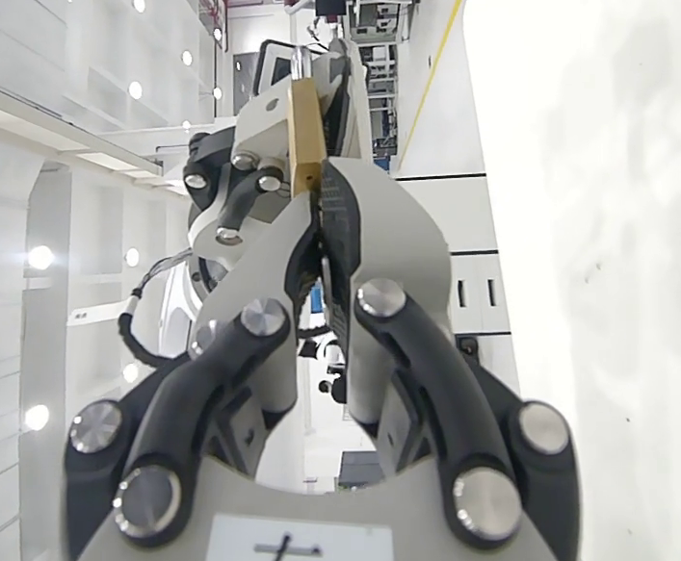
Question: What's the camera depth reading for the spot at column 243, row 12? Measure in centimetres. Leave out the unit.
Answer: 596

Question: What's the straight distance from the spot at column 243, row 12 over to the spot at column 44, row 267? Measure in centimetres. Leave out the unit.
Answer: 446

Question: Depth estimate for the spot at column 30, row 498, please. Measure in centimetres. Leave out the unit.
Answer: 382

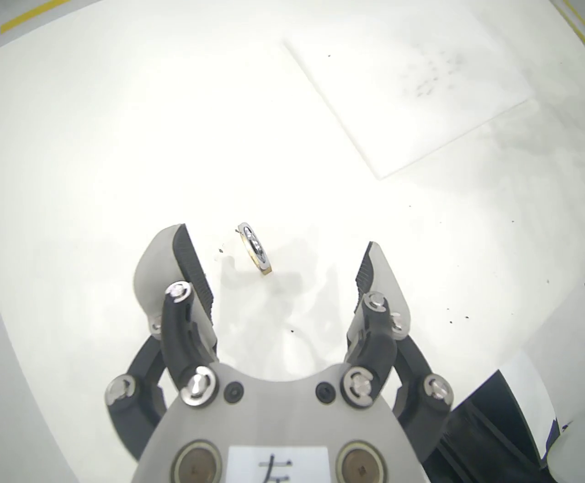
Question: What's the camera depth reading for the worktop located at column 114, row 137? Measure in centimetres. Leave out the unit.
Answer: 20

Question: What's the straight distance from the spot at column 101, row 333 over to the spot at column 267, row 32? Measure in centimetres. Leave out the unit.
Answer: 35

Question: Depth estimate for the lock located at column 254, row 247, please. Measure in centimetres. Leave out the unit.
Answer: 18

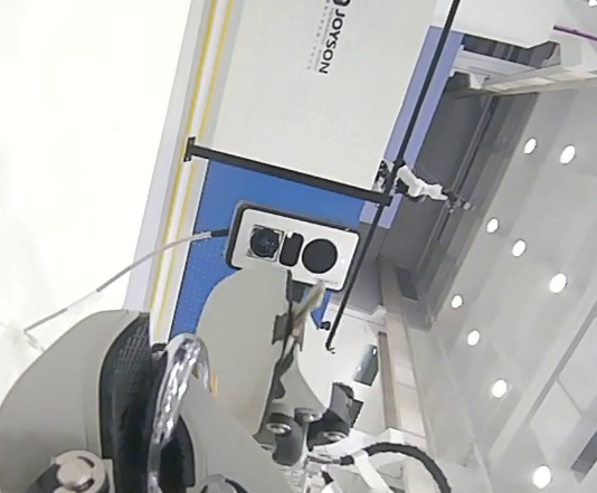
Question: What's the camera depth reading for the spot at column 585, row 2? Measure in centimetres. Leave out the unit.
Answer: 523

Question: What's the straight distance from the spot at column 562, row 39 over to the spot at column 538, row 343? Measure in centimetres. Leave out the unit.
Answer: 280

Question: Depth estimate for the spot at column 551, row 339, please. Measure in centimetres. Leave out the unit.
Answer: 589

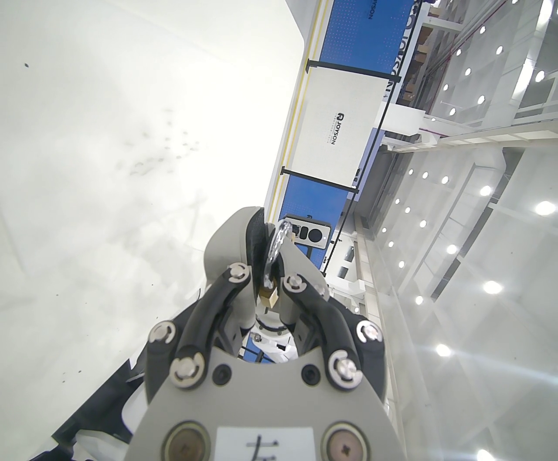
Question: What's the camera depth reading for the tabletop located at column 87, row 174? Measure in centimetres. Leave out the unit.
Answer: 17

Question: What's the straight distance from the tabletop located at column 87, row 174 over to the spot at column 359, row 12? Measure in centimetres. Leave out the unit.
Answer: 355

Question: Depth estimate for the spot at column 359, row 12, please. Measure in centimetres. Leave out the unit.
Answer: 229

